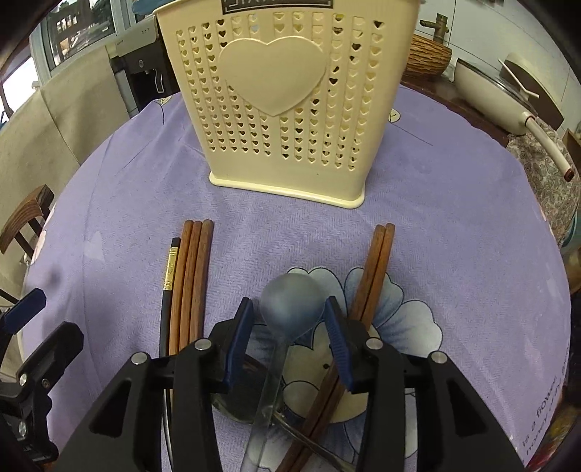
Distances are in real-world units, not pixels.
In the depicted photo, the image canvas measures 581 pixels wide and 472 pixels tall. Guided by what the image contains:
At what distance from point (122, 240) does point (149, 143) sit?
0.503 feet

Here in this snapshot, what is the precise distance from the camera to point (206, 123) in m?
0.128

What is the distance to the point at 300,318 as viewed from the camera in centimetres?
11.3

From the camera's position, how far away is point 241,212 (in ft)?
0.536

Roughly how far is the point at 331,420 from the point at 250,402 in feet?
0.147

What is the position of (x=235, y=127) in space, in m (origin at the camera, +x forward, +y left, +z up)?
(0.129, 0.036, 0.078)

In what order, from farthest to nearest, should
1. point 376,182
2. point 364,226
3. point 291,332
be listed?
point 376,182 → point 364,226 → point 291,332

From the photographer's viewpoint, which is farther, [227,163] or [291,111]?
[227,163]

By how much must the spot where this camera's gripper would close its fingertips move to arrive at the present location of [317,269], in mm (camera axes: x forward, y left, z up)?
(10, -16, 21)

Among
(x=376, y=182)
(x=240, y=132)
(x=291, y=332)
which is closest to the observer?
(x=291, y=332)

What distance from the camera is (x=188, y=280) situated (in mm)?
131

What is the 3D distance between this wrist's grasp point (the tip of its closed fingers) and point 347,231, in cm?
6.6

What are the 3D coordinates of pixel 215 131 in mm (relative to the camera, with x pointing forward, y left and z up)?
(134, 51, 79)

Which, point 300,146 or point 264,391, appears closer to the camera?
point 264,391

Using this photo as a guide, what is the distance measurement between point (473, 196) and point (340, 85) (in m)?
0.185

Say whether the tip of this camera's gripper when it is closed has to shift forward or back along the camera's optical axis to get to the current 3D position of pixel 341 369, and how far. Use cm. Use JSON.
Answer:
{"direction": "back", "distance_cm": 5.4}

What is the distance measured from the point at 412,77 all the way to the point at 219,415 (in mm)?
759

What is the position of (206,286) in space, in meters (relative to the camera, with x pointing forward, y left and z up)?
(0.134, 0.054, -0.026)

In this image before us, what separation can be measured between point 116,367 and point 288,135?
7.60 inches

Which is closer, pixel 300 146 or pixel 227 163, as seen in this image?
pixel 300 146

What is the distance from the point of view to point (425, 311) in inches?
4.72

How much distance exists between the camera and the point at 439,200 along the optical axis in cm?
16.7

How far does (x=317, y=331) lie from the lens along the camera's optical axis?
0.393 feet

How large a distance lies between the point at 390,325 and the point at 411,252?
5.6cm

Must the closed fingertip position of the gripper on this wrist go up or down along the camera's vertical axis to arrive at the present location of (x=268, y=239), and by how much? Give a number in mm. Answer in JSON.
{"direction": "up", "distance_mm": 41}

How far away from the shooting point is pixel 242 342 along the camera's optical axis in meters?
0.088

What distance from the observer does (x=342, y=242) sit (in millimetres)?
149
